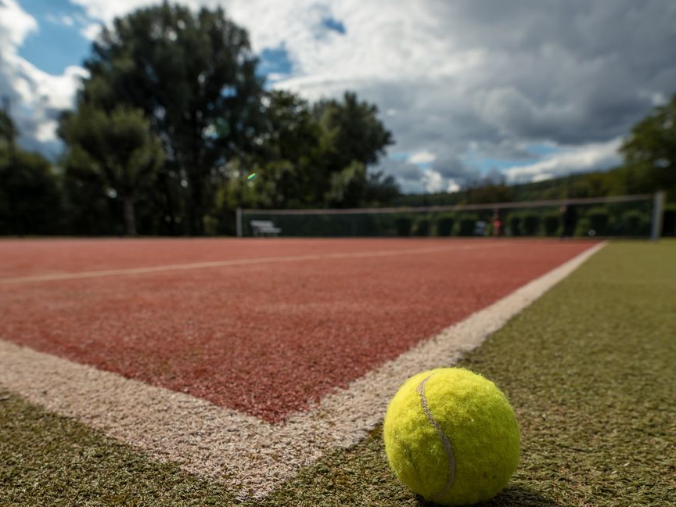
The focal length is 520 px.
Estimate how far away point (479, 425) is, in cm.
24.6
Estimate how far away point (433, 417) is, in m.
0.25
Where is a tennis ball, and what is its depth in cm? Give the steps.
Position in the image: (451, 437)
Edges: (404, 384), (499, 490)
Size in the image = √((499 − 404)² + (490 − 384)²) = 142 px
Physical size ≈ 6.7 cm
Depth = focal length × physical size ÷ size in the image = 520 × 6.7 ÷ 142 = 24.5 cm
